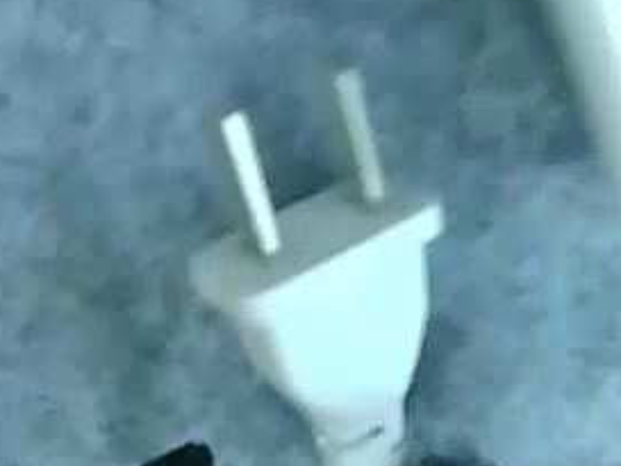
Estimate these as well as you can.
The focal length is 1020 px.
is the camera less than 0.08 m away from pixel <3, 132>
Nope
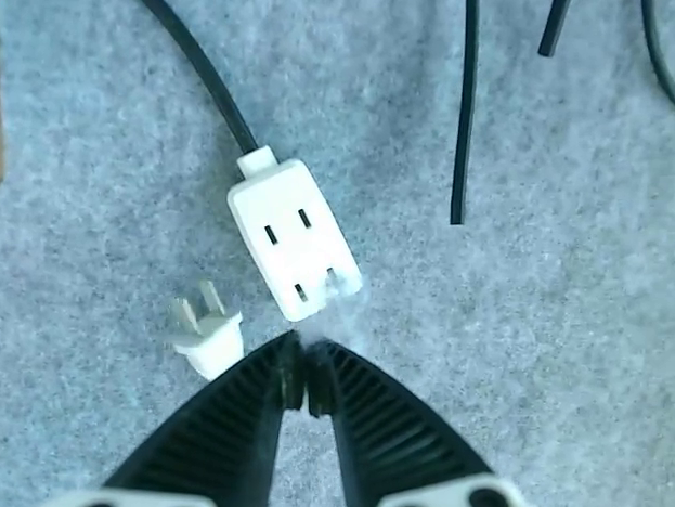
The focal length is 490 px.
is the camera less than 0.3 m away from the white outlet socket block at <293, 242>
Yep
